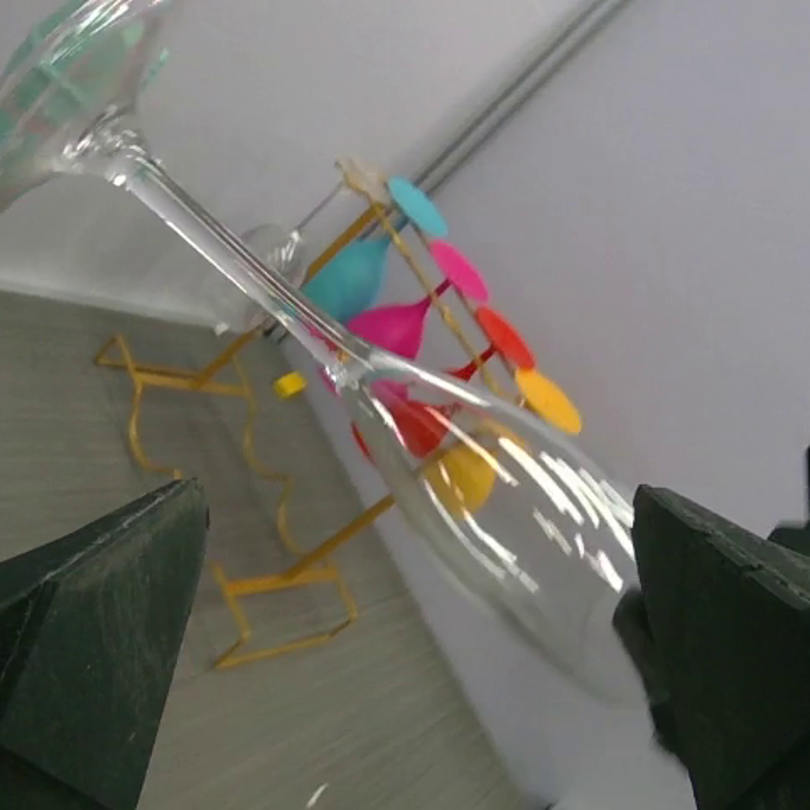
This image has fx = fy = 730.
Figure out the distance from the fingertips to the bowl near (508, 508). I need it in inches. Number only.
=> 2.0
